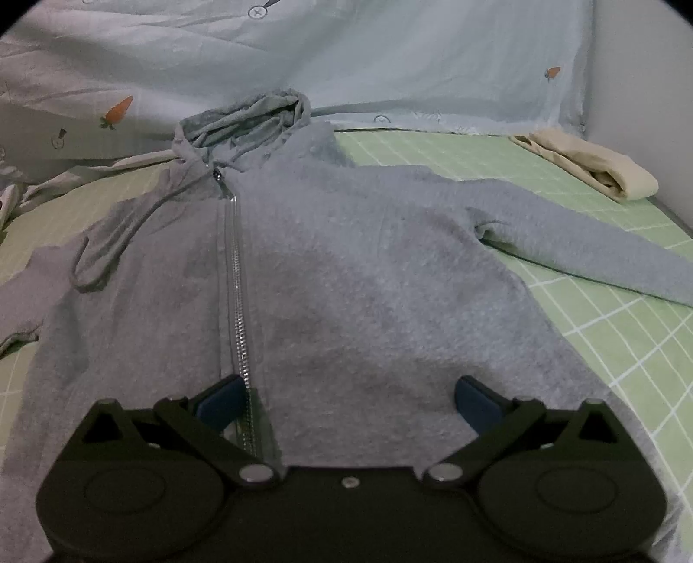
Tell me: the pale blue carrot-print duvet located at (389, 56) or the folded cream garment located at (602, 168), which is nearer the camera? the folded cream garment
Is the grey zip-up hoodie located at (347, 277) more remote from the camera than point (598, 234)? Write 1 for yes and 0 for no. 0
Which is nearer to us in this shot, point (120, 351) or point (488, 551)? point (488, 551)
